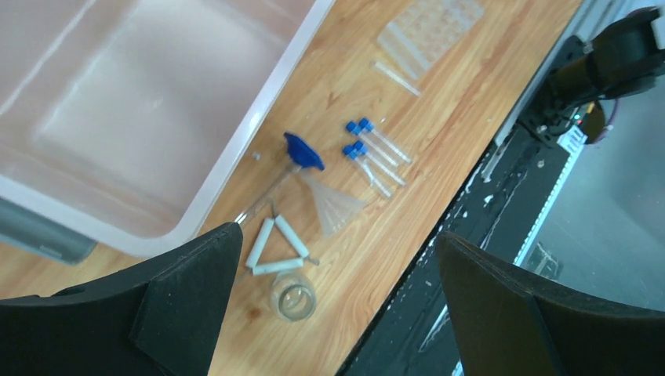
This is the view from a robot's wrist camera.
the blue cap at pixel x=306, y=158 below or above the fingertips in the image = above
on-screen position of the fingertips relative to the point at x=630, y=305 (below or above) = above
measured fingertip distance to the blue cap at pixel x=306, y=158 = 217 mm
